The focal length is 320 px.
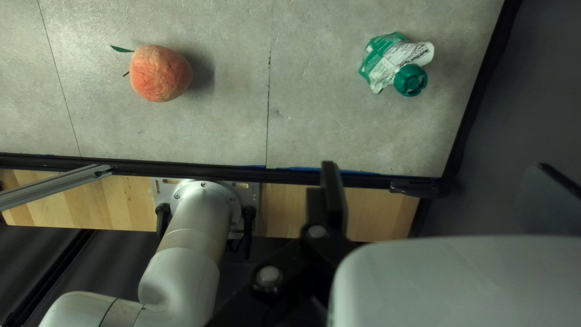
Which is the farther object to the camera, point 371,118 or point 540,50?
point 371,118

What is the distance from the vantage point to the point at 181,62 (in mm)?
425

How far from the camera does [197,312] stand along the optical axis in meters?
0.361

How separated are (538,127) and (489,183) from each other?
0.107m

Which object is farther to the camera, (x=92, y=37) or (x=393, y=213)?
(x=393, y=213)

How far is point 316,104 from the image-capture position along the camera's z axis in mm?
497

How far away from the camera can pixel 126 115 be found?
0.505 meters

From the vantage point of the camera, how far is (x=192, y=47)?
455mm

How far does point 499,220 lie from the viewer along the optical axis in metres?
0.452

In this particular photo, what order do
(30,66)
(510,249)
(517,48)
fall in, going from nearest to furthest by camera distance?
(510,249)
(517,48)
(30,66)

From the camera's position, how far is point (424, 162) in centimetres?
54.8

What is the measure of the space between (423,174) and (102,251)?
36.59 inches

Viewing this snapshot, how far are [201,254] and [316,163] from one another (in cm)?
23.4

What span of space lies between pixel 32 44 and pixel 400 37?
50.4 centimetres

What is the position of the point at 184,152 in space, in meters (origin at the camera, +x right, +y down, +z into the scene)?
(-0.176, -0.016, 0.538)

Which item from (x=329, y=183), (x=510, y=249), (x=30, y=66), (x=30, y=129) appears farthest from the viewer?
(x=30, y=129)

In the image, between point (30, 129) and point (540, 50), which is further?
point (30, 129)

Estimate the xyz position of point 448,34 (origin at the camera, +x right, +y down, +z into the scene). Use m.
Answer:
(0.218, -0.177, 0.448)

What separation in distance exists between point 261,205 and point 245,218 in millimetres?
37

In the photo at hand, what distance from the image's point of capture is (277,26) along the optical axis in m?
0.442

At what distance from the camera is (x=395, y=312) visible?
0.067 metres

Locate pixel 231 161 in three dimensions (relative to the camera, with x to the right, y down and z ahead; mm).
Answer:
(-99, -2, 546)

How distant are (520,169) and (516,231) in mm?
81
